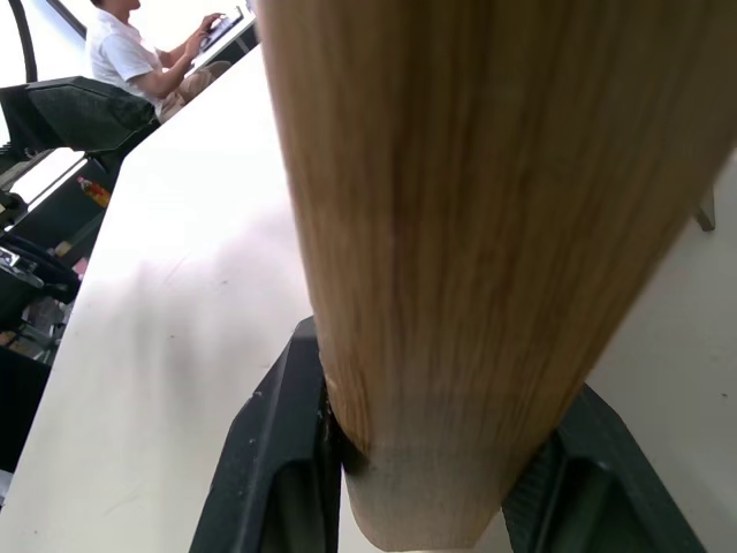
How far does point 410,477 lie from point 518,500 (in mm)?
17

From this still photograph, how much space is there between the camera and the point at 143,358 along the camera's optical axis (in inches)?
9.34

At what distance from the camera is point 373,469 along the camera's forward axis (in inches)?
2.57

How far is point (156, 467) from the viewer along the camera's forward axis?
177 millimetres

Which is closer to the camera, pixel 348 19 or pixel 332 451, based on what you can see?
pixel 348 19

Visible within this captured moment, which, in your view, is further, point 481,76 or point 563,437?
point 563,437

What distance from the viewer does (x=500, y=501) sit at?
0.232 ft

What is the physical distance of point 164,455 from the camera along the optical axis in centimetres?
17.8

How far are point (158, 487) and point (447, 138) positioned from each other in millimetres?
181

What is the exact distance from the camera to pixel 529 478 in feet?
0.208

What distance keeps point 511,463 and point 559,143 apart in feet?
0.150

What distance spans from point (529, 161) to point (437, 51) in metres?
0.011

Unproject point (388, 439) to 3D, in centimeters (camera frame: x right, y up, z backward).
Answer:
(0.3, -2.1, -5.9)

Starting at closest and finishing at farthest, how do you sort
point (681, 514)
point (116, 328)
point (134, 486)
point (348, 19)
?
point (348, 19) < point (681, 514) < point (134, 486) < point (116, 328)

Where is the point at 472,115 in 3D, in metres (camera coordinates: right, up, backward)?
(0.008, 0.012, -0.033)

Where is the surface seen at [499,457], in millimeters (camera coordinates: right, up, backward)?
(18, -24, -61)

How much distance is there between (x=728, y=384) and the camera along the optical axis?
0.089 meters

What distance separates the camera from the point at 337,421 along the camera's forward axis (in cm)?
6.3

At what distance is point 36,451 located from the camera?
246mm

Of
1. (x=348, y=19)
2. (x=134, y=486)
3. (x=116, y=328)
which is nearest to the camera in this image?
(x=348, y=19)

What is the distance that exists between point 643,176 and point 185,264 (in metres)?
0.276

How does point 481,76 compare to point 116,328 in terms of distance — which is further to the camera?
point 116,328

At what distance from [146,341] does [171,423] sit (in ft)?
0.245
